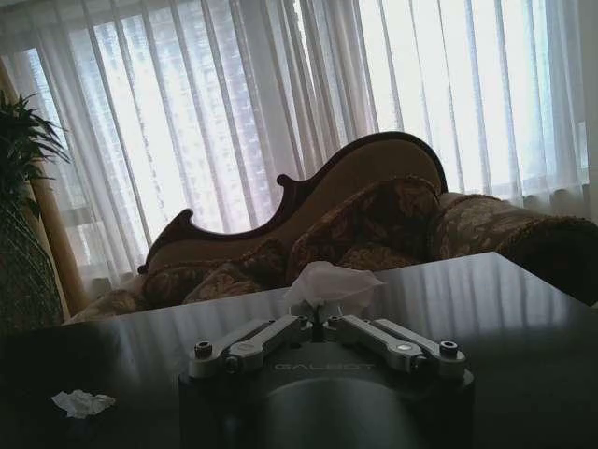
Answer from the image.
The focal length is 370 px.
Query: How far apart are point (x=328, y=130) and point (x=549, y=386) in real space, point to point? Reply in plain English.
Result: Straight-line distance, point (x=328, y=130) to point (x=549, y=386): 7.3ft.
Query: In this picture, how far from the camera is point (x=306, y=65)? Reply in plain English.
Result: The distance from the camera to point (x=306, y=65) is 7.8ft.
Query: How far from the camera would you say point (x=57, y=195) is? Reply in plain English.
Result: From where the picture was taken, point (x=57, y=195) is about 8.5ft away.
